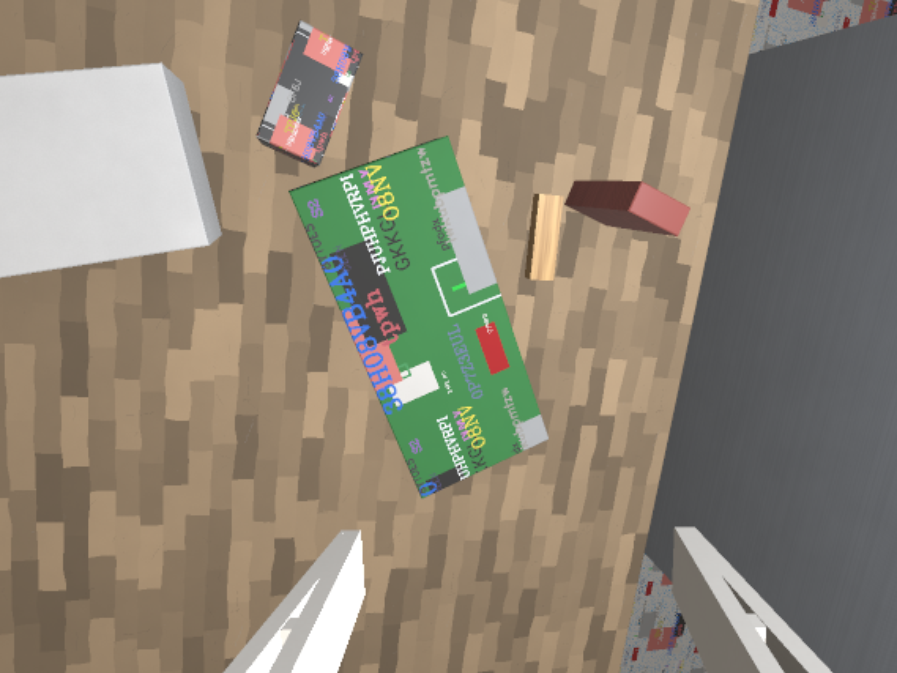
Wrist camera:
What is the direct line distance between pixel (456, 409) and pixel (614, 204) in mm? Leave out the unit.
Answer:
181
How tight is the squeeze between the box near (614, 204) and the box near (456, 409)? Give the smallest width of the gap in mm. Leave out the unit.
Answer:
81
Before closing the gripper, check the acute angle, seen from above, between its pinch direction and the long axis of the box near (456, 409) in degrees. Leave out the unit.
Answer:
72
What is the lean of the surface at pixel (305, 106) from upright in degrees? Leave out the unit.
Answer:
90
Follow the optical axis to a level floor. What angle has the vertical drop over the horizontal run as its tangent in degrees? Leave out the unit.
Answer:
70
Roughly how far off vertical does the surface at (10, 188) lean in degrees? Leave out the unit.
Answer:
90
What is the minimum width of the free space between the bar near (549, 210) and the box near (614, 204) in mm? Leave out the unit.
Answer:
6
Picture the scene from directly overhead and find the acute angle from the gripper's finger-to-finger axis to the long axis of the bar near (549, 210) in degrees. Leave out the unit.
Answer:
83
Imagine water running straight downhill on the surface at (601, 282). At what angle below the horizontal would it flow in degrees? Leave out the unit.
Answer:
0
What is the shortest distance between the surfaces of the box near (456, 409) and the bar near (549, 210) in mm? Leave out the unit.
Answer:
33
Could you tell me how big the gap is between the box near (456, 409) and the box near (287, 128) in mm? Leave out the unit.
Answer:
8
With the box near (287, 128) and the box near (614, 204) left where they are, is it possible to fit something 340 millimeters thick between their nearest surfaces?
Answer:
no
